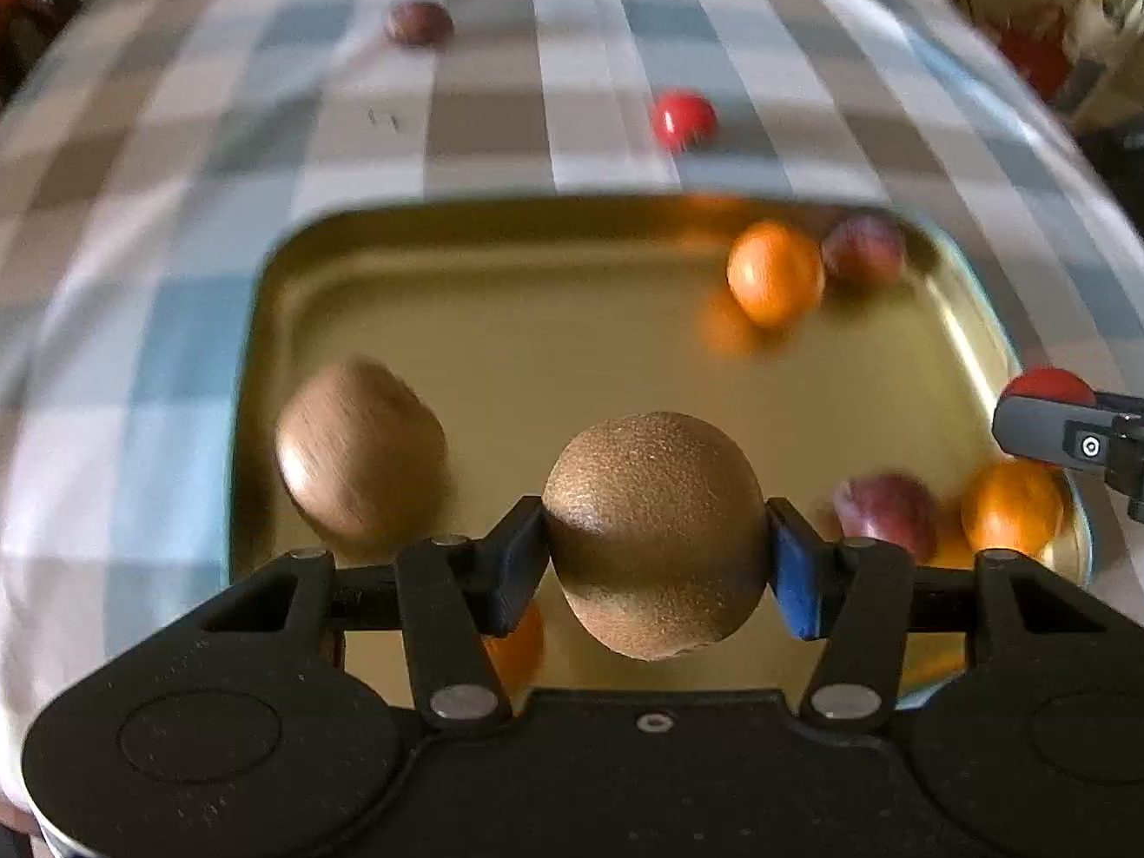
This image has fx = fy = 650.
Question: If you walked around to the far side and faced the camera, would the brown kiwi be on your right or left relative to the reddish plum @ (866, 250)?
Answer: right

Question: If the lens is focused on the brown kiwi, should I tell the photographer to turn the focus nearer or farther to sharpen the dark plum @ (419, 22)?
Answer: farther

Question: Which is nearer the right edge of the frame, the brown kiwi or the dark plum @ (419, 22)?
Answer: the brown kiwi

Question: If you walked around to the far side and faced the camera, would the reddish plum @ (866, 250) be on your right or left relative to the red tomato @ (684, 120)?
Answer: left

Question: If the reddish plum @ (866, 250) and the brown kiwi swapped places, would the reddish plum @ (866, 250) end up farther from the camera than it is now?
Answer: no

